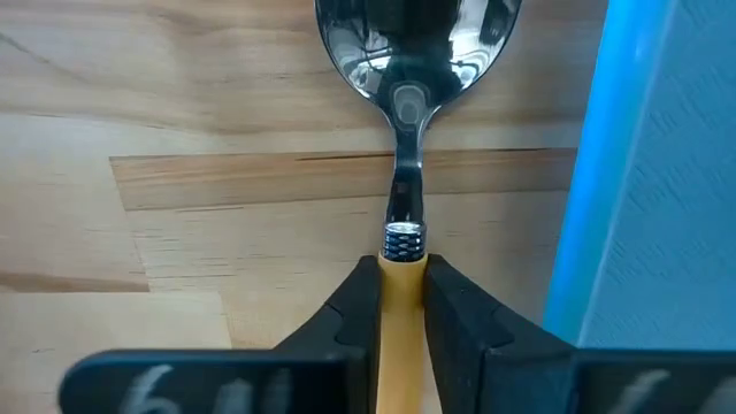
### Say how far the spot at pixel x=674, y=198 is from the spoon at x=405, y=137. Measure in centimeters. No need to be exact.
7 cm

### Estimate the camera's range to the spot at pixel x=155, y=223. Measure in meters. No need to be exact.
0.11 m

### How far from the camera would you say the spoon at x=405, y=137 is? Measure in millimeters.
89 mm

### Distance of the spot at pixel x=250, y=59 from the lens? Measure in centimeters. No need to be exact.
9 cm

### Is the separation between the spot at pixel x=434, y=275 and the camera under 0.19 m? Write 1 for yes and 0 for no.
1

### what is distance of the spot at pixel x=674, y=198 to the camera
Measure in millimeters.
95 mm

